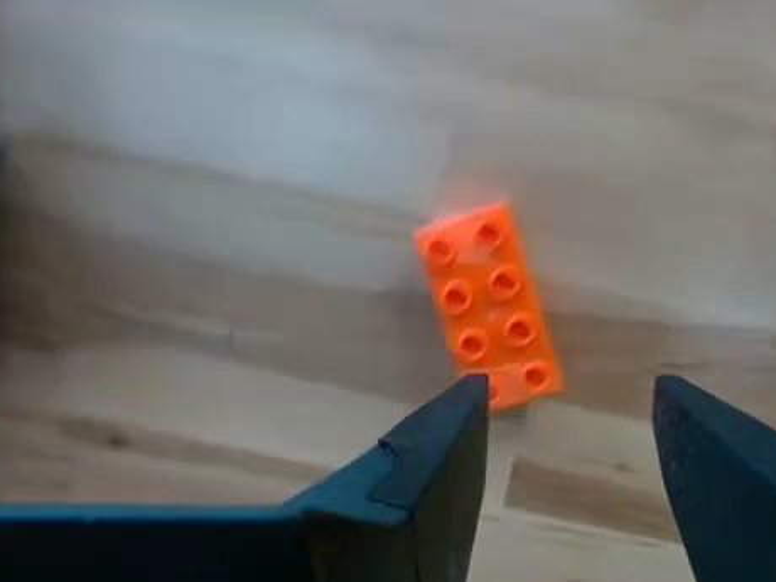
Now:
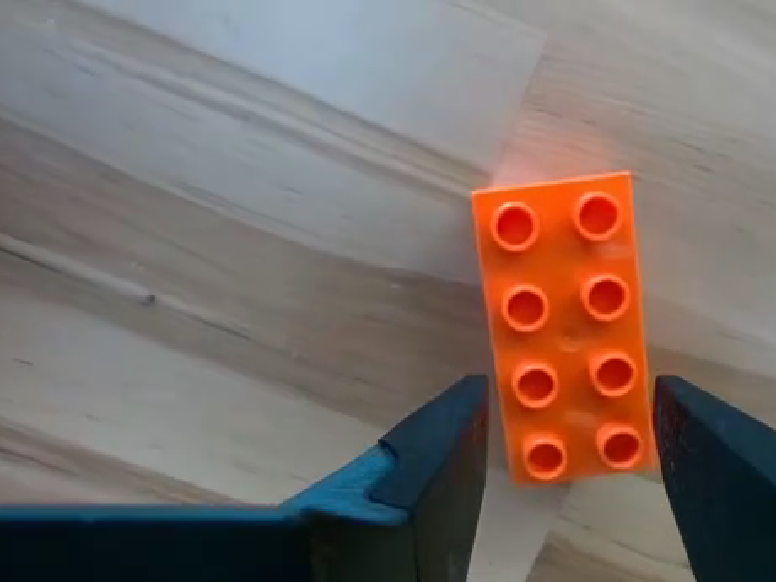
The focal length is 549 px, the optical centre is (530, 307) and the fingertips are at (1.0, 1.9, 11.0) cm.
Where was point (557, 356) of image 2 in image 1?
[482, 325]
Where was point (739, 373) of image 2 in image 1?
[635, 323]
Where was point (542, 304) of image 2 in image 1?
[465, 294]
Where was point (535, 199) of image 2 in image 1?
[450, 230]
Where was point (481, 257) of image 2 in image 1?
[426, 271]
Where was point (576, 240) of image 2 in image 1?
[478, 250]
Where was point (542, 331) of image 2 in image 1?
[468, 311]
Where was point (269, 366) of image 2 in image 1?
[294, 365]
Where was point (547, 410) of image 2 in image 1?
[481, 361]
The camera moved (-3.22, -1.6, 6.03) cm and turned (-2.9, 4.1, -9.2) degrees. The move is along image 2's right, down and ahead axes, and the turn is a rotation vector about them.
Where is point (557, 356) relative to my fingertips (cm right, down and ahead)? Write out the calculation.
Match in image 1: (482, 325)
Lens distortion: small
Corrected for the turn = (482, 325) rotated by (2.9, -4.1, 9.2) degrees = (442, 286)
Disparity in x = 442 - 557 = -115 px
Pixels from centre = 442 - 530 = -88 px
Depth = (focal length × move right - pixels from centre × move ahead) / disparity = (549 × (-3.22) - (-88) × 6.03) / (-115) = (-1767.78 - (-530.64)) / (-115) = -1237.14 / (-115) = 10.8 cm
Right of the camera = (x - centre x) × depth / focal length = (557 - 530) × 10.8 / 549 = 0.5 cm
Down from the camera = (y - centre y) × depth / focal length = (356 - 307) × 10.8 / 549 = 1.0 cm
Offset = (right, down, depth) - fingertips = (0.5, 1.0, 10.8) - (1.0, 1.9, 11.0) = (-0.5, -0.9, -0.2) cm
Between the fingers? yes
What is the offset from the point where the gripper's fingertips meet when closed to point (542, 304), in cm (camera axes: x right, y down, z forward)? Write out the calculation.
Match in image 1: (465, 294)
Lens distortion: small
Corrected for the turn = (465, 294) rotated by (2.9, -4.1, 9.2) degrees = (430, 252)
Disparity in x = 430 - 542 = -112 px
Pixels from centre = 430 - 530 = -100 px
Depth = (focal length × move right - pixels from centre × move ahead) / disparity = (549 × (-3.22) - (-100) × 6.03) / (-112) = (-1767.78 - (-603)) / (-112) = -1164.78 / (-112) = 10.4 cm
Right of the camera = (x - centre x) × depth / focal length = (542 - 530) × 10.4 / 549 = 0.2 cm
Down from the camera = (y - centre y) × depth / focal length = (304 - 307) × 10.4 / 549 = -0.1 cm
Offset = (right, down, depth) - fingertips = (0.2, -0.1, 10.4) - (1.0, 1.9, 11.0) = (-0.8, -2.0, -0.6) cm
Between the fingers? no
